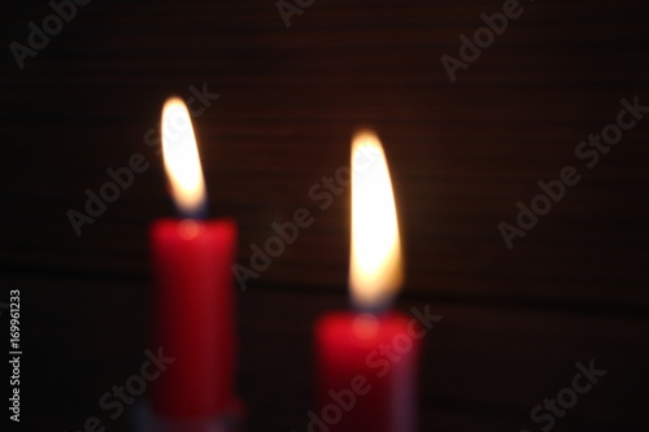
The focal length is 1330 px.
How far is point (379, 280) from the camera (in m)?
0.28
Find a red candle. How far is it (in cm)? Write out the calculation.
Pixel: (192, 288)
Edges: (182, 101), (200, 418)
Size in pixels = sqrt((200 - 182)^2 + (418 - 101)^2) = 318 px
Actual size: about 7.9 cm
Depth = focal length * actual size / size in pixels = 1330 * 7.9 / 318 = 33.0 cm
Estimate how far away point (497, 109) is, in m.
0.41
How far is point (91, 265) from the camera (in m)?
0.47
